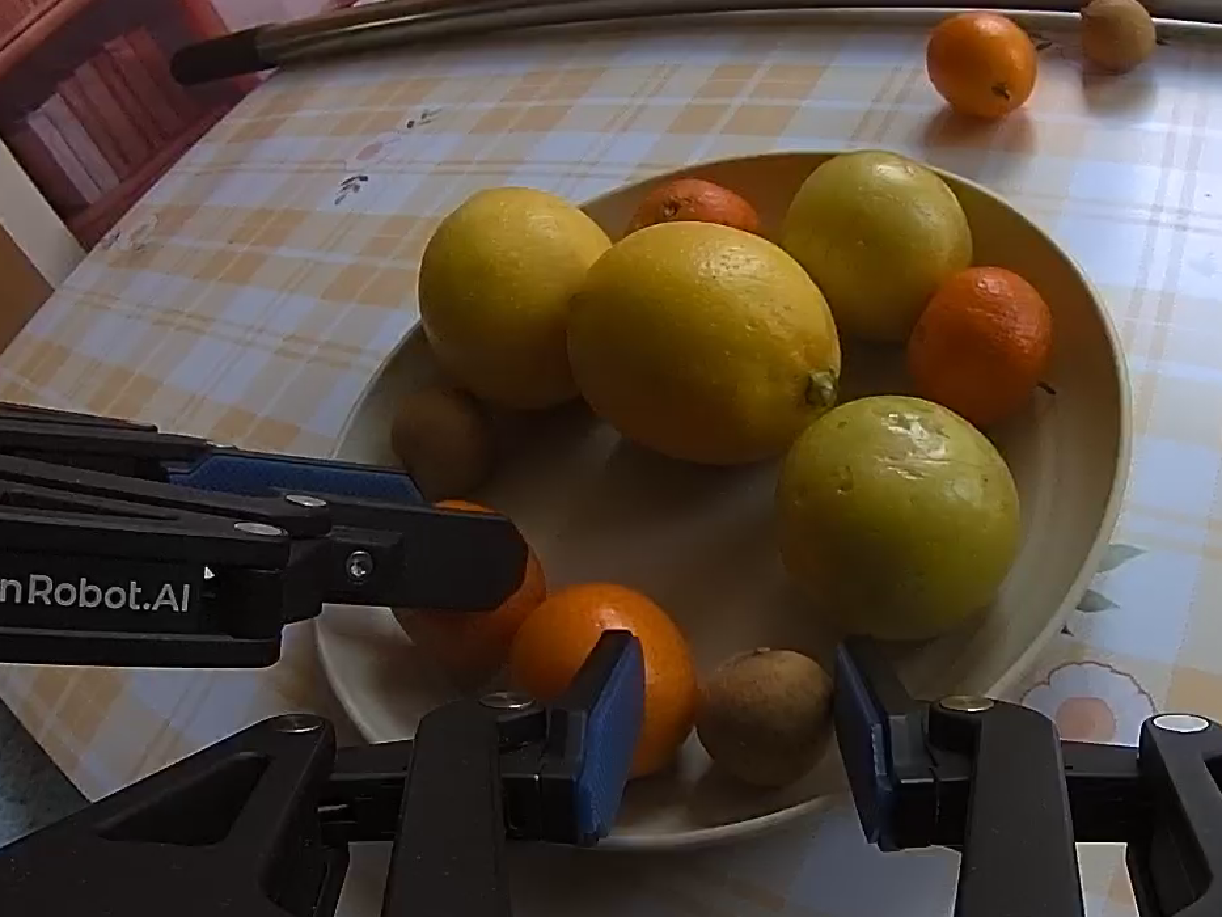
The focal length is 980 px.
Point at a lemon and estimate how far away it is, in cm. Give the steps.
Location: (702, 339)
Opposite edges: (703, 223), (703, 463)
Apparent size = 463 - 223 = 240 px
Physical size ~ 5.2 cm
Depth = focal length * physical size / apparent size = 980 * 5.2 / 240 = 21.2 cm
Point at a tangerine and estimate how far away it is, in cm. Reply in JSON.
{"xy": [673, 683], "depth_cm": 15.5}
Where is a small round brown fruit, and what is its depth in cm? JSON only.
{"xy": [1117, 32], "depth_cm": 29.3}
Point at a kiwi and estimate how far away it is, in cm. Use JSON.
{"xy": [768, 701], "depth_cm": 14.0}
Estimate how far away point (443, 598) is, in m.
0.169
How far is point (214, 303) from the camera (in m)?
0.379
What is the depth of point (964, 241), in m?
0.223
